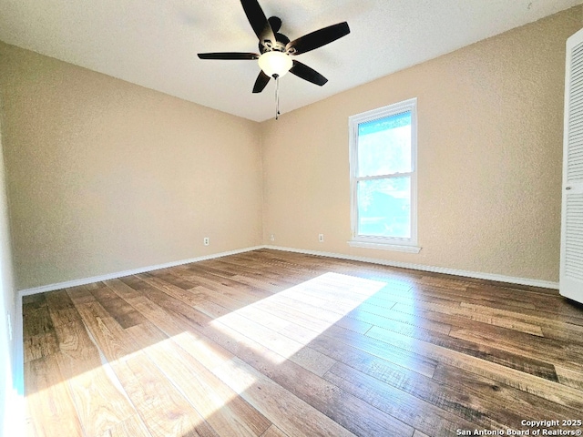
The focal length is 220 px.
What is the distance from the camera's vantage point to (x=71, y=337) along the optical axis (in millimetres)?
1501

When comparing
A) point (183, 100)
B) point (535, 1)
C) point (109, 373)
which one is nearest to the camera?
point (109, 373)

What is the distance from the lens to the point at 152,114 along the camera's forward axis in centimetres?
311

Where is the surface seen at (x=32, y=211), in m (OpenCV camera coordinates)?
(-2.68, -0.07, 2.30)

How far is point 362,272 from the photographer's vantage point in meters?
2.76

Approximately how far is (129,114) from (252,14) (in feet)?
7.50

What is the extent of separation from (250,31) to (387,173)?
2275 millimetres

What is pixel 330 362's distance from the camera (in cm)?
120

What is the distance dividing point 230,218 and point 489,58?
399 centimetres

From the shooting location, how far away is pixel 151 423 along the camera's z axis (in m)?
0.88

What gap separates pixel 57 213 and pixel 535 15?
5077mm

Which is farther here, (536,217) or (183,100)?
(183,100)

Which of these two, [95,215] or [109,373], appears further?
[95,215]

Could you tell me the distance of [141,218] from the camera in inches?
120

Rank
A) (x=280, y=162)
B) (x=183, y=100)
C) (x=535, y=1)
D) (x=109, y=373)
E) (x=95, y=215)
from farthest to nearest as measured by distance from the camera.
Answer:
(x=280, y=162)
(x=183, y=100)
(x=95, y=215)
(x=535, y=1)
(x=109, y=373)

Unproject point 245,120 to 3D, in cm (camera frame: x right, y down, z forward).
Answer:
(-88, -187, 427)

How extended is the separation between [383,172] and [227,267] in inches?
102

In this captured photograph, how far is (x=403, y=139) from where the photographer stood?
9.64ft

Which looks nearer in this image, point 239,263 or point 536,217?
point 536,217

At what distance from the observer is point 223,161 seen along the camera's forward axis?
13.0 feet

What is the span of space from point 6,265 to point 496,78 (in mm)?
4343

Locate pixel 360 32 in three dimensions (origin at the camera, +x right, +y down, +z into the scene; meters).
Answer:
(0.66, -1.79, 2.14)

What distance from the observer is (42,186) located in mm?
2354
